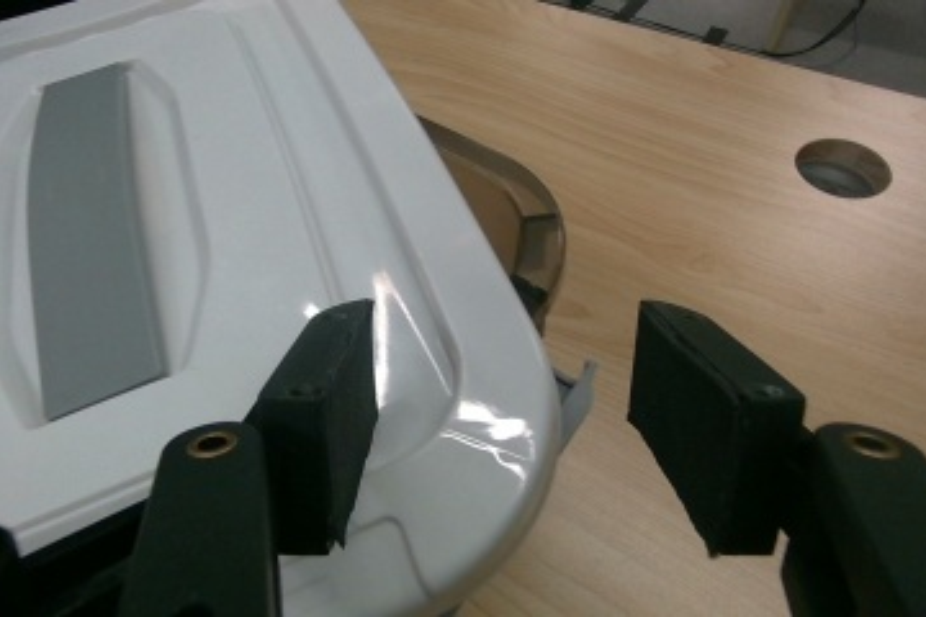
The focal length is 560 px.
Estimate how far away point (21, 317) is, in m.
0.145
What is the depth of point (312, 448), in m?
0.068
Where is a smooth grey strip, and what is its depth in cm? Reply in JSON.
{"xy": [91, 296], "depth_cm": 14.4}
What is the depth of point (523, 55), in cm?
40.0
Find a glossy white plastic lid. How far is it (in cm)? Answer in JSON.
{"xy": [302, 212], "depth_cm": 15.8}
